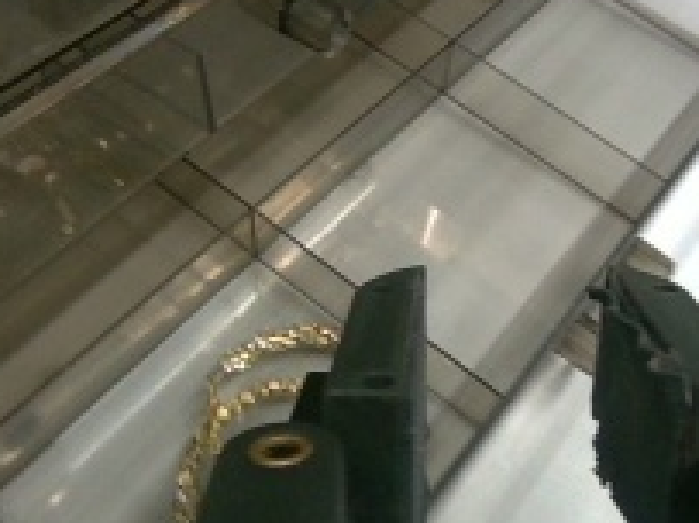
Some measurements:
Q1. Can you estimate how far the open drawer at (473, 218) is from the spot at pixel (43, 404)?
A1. roughly 10.3 centimetres

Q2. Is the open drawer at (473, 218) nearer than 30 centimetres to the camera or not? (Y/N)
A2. Y

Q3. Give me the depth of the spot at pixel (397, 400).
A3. roughly 7.5 centimetres

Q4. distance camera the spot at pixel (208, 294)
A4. roughly 16.8 centimetres

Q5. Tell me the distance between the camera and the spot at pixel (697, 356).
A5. roughly 7.5 centimetres

